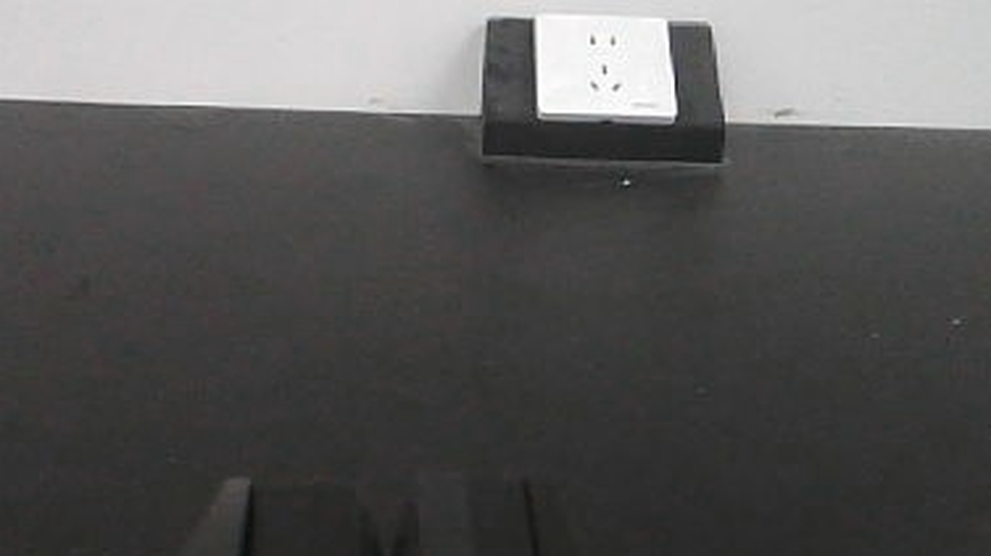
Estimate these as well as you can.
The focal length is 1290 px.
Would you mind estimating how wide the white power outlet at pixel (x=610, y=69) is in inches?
3.4 in
